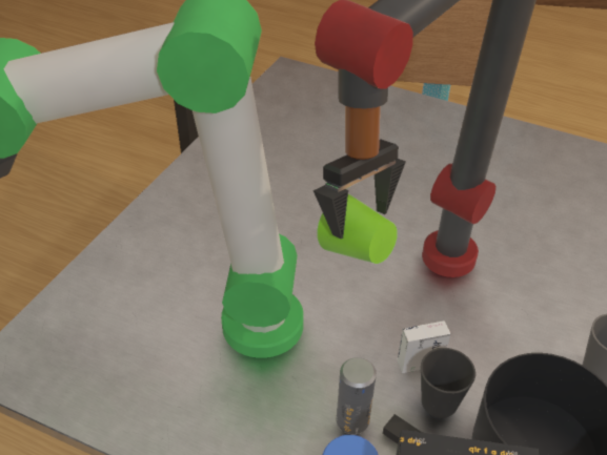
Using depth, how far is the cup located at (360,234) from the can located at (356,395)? Roughly 0.24 metres.
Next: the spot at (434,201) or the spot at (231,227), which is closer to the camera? It looks like the spot at (231,227) is nearer.
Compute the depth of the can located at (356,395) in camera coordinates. The can located at (356,395) sits about 1.01 metres away.
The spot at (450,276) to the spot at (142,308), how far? About 0.57 metres apart.
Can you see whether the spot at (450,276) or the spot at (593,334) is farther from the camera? The farther one is the spot at (450,276).
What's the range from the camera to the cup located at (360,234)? Estimated at 0.94 metres.
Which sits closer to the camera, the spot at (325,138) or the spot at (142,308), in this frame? I'd say the spot at (142,308).
